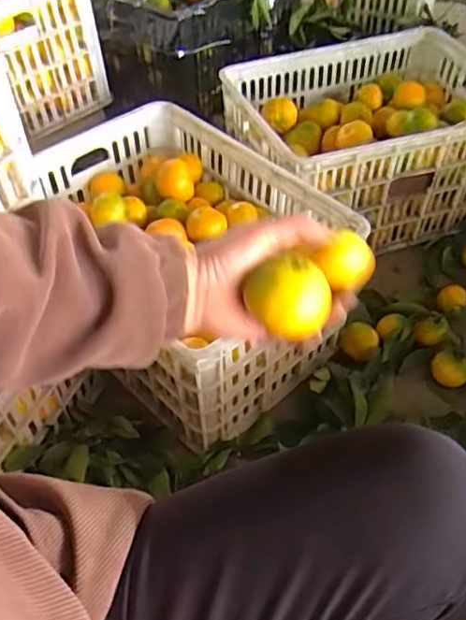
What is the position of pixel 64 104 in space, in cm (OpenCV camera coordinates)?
(-34.3, -41.6, 119.3)

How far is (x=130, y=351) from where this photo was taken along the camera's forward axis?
37.9 cm

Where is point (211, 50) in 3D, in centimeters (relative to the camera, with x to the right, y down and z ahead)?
(-4.4, -54.9, 125.1)

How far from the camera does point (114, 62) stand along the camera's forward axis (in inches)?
52.81

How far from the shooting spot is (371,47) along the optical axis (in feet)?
3.64

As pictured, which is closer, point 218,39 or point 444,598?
point 444,598

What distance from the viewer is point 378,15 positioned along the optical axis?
1.43 m

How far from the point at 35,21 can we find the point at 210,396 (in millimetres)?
776

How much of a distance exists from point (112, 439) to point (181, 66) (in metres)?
0.83

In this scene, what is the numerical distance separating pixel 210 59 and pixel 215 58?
0.01m

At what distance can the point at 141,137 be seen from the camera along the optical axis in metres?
1.00

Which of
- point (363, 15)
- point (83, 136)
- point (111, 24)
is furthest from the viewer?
point (363, 15)

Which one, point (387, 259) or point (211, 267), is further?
point (387, 259)

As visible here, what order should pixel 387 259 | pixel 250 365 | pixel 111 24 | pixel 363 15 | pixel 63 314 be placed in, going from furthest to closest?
pixel 363 15 → pixel 111 24 → pixel 387 259 → pixel 250 365 → pixel 63 314

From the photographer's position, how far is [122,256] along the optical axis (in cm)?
35.6

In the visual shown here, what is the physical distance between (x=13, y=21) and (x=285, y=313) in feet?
3.01

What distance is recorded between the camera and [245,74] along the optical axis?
1.08m

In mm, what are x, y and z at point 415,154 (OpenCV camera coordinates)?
(298, -252, 938)

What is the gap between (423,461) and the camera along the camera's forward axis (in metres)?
0.36

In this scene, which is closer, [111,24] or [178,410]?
[178,410]

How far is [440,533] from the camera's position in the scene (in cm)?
34.3

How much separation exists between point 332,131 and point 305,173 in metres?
0.20

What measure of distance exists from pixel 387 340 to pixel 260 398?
22.7 centimetres
